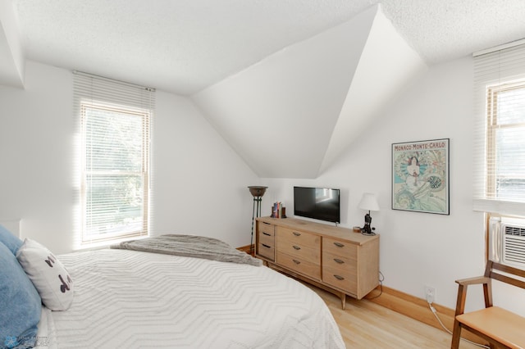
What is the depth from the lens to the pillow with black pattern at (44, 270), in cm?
128.8
